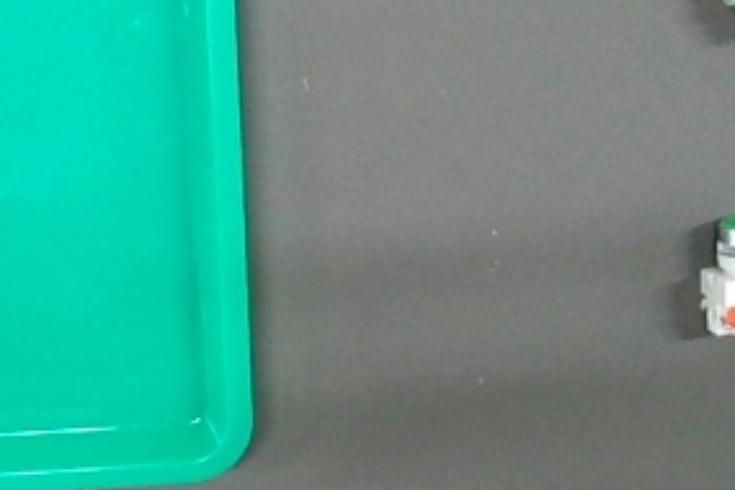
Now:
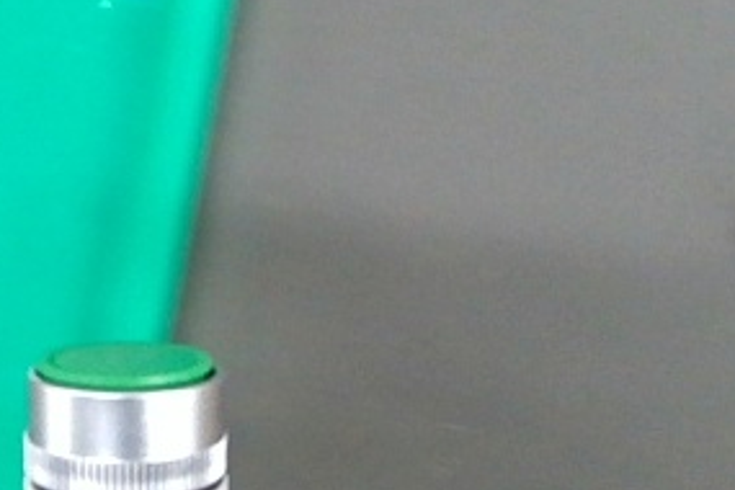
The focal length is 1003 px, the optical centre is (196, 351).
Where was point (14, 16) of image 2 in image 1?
out of view
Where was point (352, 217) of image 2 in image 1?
[367, 81]
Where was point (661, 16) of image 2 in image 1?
out of view
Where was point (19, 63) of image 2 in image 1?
[87, 26]
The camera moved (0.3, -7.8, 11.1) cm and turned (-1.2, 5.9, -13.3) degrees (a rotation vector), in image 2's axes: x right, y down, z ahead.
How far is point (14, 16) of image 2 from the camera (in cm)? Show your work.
Match in image 1: out of view, so can't triangulate
Depth by eye ≈ 37.8 cm
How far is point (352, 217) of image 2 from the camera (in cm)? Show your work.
Match in image 1: (367, 81)
Lens distortion: small
With the camera's turn undone = (367, 81) rotated by (1.2, -5.9, 13.3) degrees = (323, 97)
Parallax in y = 97 − 217 = -120 px
Pixels from centre = 97 − 351 = -254 px
Depth = (focal length × move down − pixels from centre × move ahead) / parallax = (1003 × (-7.8) − (-254) × 11.1) / (-120) = (-7823.4 − (-2819.4)) / (-120) = -5004 / (-120) = 41.7 cm
